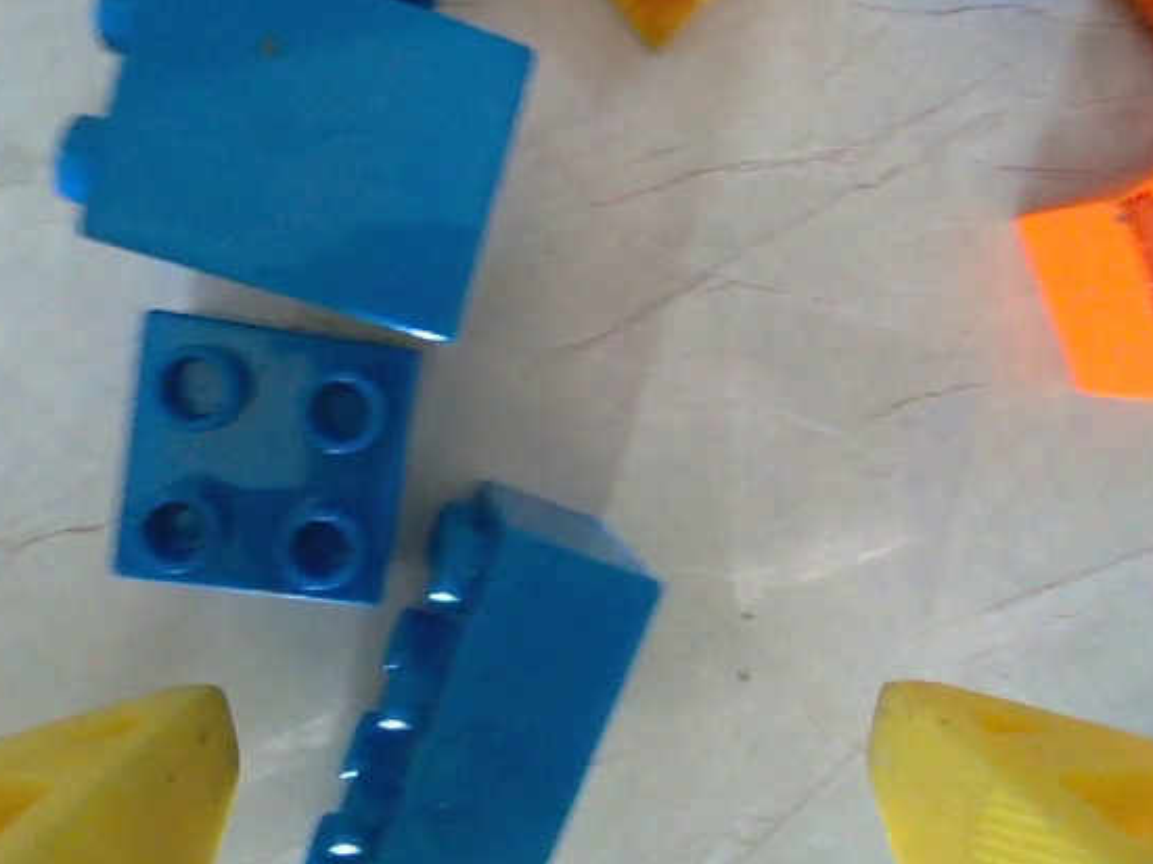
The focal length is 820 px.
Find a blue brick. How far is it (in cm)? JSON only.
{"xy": [270, 434], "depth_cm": 9.5}
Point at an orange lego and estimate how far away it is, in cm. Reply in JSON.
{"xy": [1131, 262], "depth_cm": 11.3}
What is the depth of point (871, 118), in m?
0.123
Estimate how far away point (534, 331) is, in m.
0.118
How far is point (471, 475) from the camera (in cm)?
11.9
